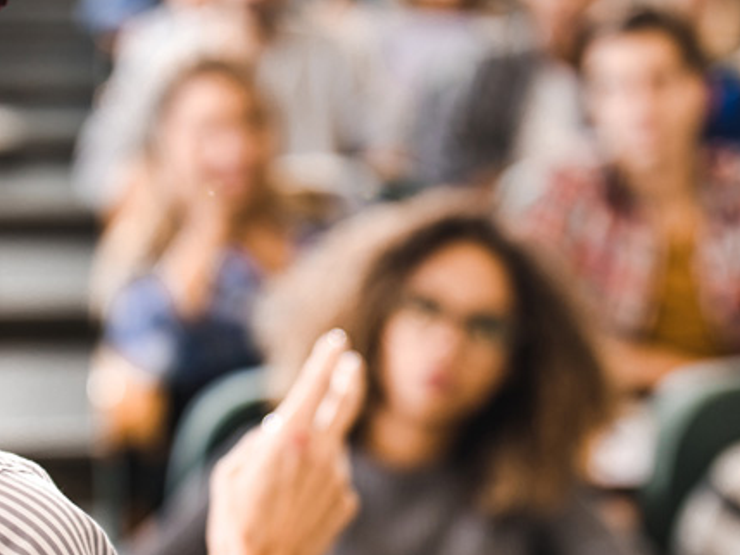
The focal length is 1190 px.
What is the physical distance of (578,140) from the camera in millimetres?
2770

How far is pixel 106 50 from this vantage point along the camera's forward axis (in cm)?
359

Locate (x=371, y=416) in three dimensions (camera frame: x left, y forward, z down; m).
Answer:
(0.00, 1.48, 0.17)

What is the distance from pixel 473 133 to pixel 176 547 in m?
1.98

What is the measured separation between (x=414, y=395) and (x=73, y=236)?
202cm

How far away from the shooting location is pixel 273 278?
2.08 meters

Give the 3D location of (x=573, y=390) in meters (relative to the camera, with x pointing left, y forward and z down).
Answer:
(-0.25, 1.49, 0.14)

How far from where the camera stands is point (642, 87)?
7.81 feet

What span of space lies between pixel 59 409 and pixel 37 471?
213 cm

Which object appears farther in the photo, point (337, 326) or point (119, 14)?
point (119, 14)

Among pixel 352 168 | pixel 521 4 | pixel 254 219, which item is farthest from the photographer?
pixel 521 4

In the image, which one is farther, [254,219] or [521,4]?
[521,4]

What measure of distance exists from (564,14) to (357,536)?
2.11 m

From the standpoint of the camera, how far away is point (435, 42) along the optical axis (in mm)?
3504

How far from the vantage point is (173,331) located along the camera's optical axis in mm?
1985

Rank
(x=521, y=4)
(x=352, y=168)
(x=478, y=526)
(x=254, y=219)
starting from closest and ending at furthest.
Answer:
(x=478, y=526)
(x=254, y=219)
(x=352, y=168)
(x=521, y=4)

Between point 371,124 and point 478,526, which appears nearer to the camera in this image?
point 478,526

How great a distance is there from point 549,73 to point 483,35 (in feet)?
1.26

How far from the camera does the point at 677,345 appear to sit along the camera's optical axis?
2380 mm

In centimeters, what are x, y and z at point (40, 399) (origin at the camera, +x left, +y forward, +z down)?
(73, 260, 27)

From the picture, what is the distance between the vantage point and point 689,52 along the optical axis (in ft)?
8.05

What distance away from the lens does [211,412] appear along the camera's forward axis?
1546 millimetres

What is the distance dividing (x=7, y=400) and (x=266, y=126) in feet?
2.96
